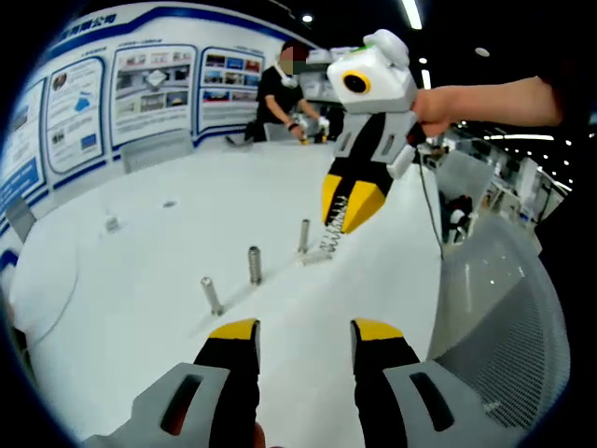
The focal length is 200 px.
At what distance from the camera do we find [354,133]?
18.1 centimetres

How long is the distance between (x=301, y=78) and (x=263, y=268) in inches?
140.19

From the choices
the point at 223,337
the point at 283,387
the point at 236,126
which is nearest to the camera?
the point at 223,337

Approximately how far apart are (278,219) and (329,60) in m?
2.548

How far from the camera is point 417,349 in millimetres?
179

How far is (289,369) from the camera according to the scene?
0.163 meters

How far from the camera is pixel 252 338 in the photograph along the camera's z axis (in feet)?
0.270

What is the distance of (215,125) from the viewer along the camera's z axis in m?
1.992

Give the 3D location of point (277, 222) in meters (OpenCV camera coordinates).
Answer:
(-0.049, -0.012, 0.399)

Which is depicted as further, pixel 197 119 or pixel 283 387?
pixel 197 119

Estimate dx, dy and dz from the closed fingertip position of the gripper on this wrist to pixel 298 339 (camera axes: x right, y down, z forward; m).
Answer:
(-0.008, 0.065, 0.080)

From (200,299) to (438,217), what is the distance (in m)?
0.659

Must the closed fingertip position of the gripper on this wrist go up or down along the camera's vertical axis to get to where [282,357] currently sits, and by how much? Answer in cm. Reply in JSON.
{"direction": "down", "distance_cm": 7.6}

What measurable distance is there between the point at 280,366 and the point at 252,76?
288.1cm

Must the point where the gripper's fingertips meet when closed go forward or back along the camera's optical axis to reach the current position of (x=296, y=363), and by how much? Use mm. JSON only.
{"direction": "forward", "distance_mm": 54}

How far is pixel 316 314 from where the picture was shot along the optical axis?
22.6 cm

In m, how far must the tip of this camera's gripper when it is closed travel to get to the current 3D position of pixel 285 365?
0.097

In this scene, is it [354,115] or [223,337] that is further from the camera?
[354,115]

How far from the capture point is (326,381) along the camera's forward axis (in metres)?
0.153

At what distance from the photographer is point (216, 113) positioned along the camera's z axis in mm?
1916

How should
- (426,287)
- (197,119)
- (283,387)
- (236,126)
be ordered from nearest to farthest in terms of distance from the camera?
1. (283,387)
2. (426,287)
3. (197,119)
4. (236,126)

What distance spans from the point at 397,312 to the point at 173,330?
0.289 meters

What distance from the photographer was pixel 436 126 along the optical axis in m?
0.180

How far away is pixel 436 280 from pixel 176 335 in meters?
0.400

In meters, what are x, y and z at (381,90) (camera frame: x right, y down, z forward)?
(0.068, -0.118, 0.129)

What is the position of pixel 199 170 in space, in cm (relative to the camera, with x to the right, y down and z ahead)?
(-39.7, -22.5, 67.1)

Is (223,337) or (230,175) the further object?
(230,175)
